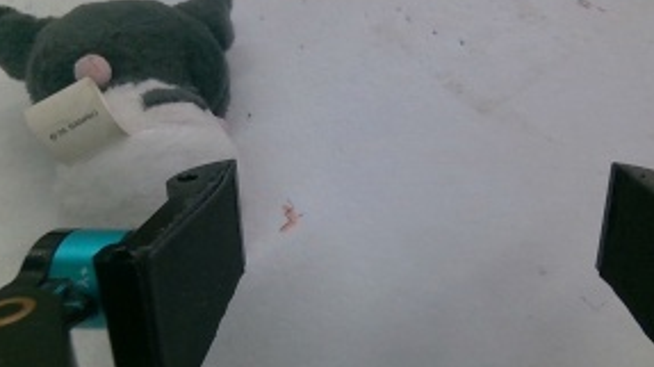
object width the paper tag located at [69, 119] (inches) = 0.6
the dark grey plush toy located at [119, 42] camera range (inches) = 5.9
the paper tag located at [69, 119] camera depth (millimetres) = 118
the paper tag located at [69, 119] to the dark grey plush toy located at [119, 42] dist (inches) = 1.7
